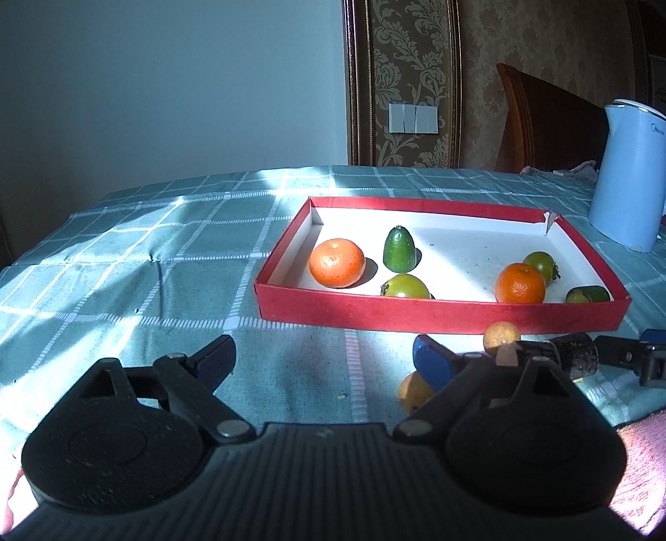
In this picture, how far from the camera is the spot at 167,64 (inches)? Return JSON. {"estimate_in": 25.4}
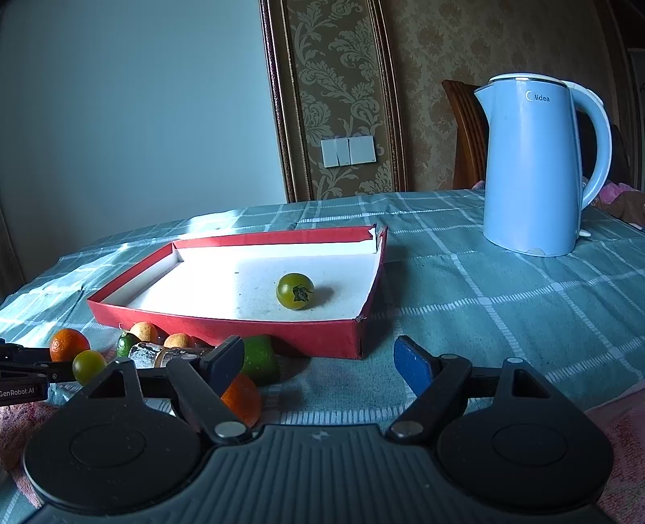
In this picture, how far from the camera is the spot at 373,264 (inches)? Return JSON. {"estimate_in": 13.3}
